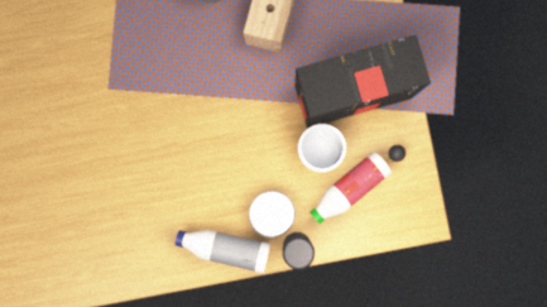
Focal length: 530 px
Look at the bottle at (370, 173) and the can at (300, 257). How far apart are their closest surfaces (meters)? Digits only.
0.030
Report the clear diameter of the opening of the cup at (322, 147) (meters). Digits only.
0.075
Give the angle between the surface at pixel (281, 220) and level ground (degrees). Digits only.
0
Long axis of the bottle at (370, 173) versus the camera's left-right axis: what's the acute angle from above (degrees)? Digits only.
39
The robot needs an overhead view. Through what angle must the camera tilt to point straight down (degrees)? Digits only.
5
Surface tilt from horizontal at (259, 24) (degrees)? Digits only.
0
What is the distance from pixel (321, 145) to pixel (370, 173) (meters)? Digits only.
0.111
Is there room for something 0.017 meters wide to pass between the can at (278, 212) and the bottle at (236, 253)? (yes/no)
no
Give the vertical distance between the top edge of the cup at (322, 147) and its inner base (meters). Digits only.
0.059
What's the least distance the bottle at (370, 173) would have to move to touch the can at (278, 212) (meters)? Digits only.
0.025
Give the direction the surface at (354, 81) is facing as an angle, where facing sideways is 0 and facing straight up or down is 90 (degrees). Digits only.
90
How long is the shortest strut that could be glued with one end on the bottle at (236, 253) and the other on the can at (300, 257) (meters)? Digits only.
0.023
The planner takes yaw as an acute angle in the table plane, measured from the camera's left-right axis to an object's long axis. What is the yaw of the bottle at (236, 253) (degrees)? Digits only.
13
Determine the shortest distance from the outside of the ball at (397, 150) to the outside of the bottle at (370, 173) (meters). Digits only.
0.019
